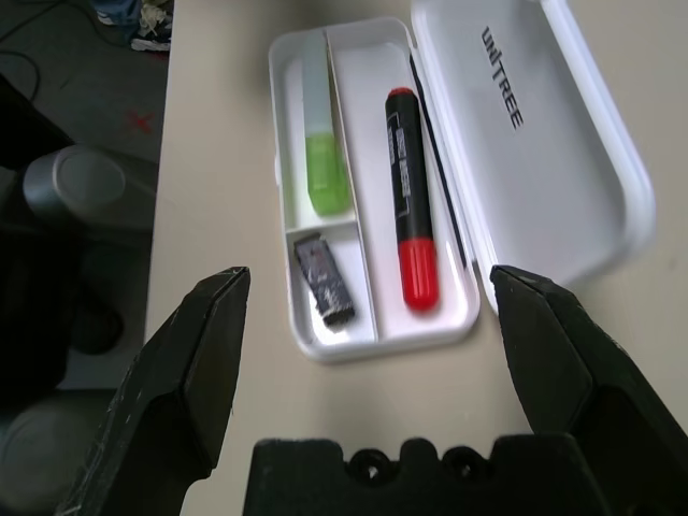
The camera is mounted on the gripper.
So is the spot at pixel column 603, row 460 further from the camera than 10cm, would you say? nope
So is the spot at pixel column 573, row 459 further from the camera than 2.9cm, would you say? yep
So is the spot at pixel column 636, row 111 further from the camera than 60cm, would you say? nope
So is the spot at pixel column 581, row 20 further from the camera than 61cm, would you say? nope
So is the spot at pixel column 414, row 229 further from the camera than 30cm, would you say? nope
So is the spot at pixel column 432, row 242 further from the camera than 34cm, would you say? nope
